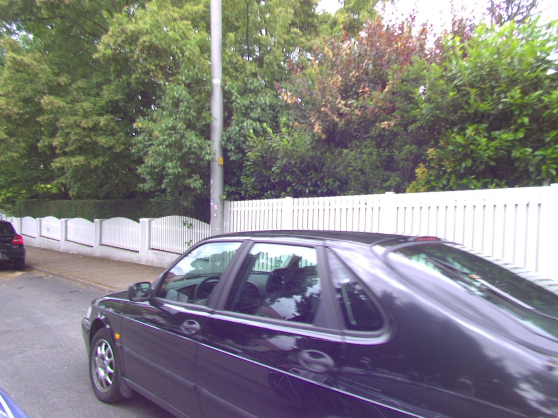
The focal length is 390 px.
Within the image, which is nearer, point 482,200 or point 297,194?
point 482,200

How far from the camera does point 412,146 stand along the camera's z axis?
5520 mm

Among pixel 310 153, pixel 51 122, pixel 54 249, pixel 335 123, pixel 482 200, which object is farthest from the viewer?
pixel 54 249

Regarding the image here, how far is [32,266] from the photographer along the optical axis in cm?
1209

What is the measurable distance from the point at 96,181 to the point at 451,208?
52.6 feet

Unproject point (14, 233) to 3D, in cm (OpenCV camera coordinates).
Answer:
(-754, 70, 1175)

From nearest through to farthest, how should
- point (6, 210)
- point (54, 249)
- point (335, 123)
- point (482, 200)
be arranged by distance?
point (482, 200) → point (335, 123) → point (54, 249) → point (6, 210)

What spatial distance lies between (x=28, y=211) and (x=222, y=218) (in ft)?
59.8

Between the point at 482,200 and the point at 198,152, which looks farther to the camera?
the point at 198,152

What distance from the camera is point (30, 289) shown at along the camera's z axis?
28.0ft

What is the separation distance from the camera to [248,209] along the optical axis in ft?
26.3

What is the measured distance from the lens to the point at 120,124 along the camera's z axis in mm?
11369

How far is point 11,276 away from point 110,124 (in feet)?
15.0

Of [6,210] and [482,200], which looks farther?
[6,210]

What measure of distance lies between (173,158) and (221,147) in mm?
982

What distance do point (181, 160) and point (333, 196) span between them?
3.48 metres

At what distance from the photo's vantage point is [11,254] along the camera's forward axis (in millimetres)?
11528

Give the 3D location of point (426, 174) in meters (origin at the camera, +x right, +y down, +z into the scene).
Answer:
(2.18, -0.49, 5.54)

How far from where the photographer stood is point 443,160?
17.5ft

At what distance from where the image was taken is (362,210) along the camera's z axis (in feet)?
19.7

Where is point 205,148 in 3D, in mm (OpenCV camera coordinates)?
(-1431, -1177, 7783)

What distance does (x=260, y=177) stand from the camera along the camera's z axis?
8.85 meters

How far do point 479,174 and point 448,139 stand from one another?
2.51 feet
